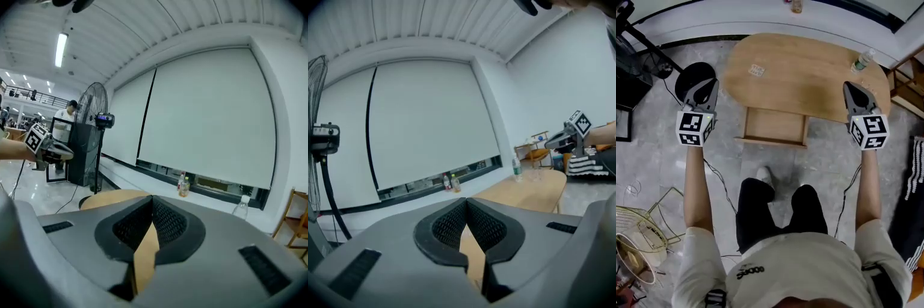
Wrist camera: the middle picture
Question: Is the tabletop located at (527, 192) nearer to the camera than the spot at (451, 177), or the other way round?
Answer: the tabletop located at (527, 192)

Question: Depth reading at the spot at (546, 177)? Use mm.
Answer: ~538 mm

Question: Give the depth of the spot at (443, 190) relative to the camera. Use mm.
Answer: ~1098 mm

Question: I'd like to know the distance between the spot at (546, 177) and the tabletop located at (527, 192). Use mm.
Answer: ~247 mm

Question: Please tell me the depth of the spot at (507, 157) as seen from the camera. Use mm.
Answer: ~1344 mm

Question: Let me know the depth of the spot at (472, 138). Use mm.
Answer: ~1246 mm

